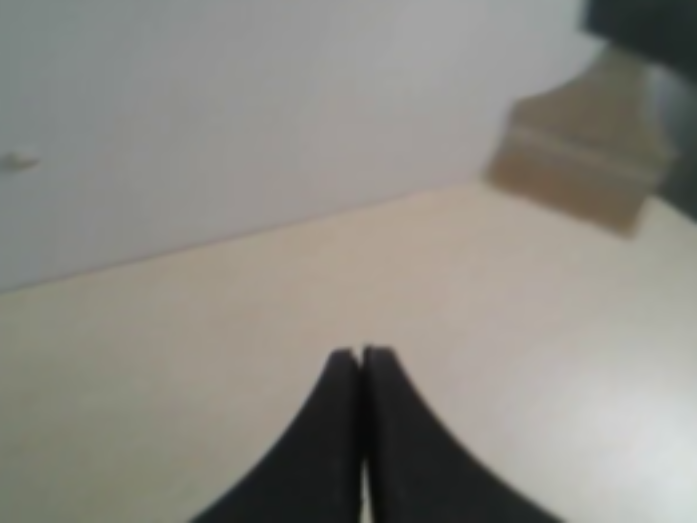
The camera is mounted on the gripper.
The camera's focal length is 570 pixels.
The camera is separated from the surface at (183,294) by 0.507 meters.
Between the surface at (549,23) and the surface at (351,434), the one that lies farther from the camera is the surface at (549,23).
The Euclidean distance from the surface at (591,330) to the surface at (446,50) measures 0.337 meters.
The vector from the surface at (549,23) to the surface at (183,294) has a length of 0.478 meters.
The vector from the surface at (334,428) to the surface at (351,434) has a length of 0.003 meters.
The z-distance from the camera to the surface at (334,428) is 0.086 meters.
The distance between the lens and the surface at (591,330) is 0.629 meters.
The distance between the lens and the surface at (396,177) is 0.659 meters.
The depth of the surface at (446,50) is 0.548 meters.
